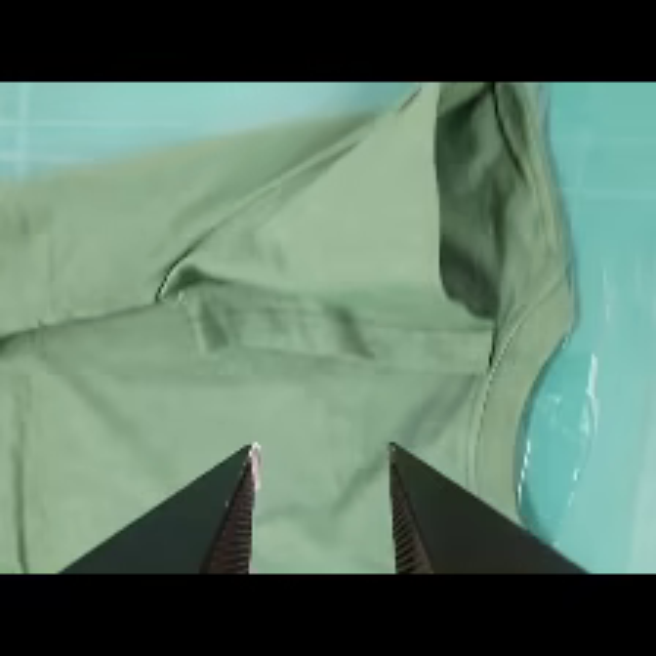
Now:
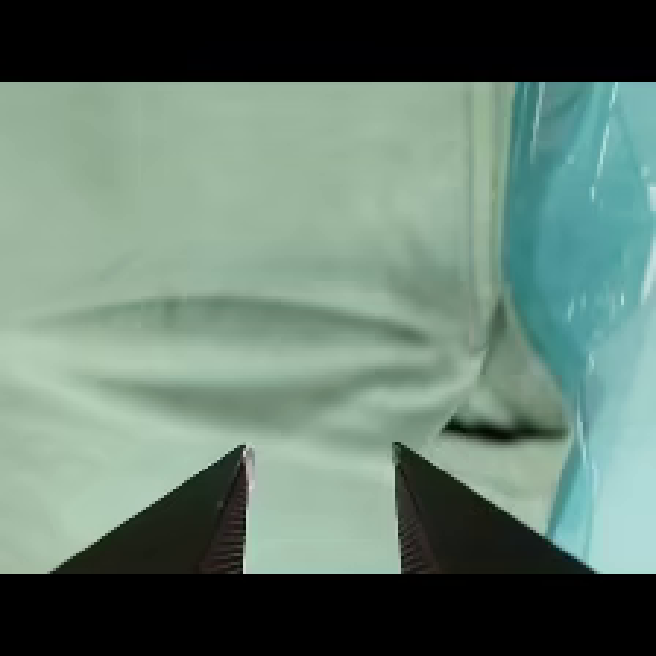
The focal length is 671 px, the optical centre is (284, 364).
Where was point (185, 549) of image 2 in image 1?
on the gripper
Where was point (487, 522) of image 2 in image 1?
on the gripper
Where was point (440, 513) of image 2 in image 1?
on the gripper
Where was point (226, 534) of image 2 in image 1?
on the gripper
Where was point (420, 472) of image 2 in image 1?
on the gripper
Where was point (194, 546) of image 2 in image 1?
on the gripper
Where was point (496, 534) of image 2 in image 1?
on the gripper
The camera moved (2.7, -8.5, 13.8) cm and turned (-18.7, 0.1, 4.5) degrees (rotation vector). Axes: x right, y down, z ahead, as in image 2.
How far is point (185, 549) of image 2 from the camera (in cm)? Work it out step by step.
Same point in image 1: it moves with the camera, so can't triangulate
Depth by eye ≈ 11.1 cm
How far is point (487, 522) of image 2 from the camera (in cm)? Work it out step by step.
Same point in image 1: it moves with the camera, so can't triangulate
Depth by eye ≈ 12.4 cm
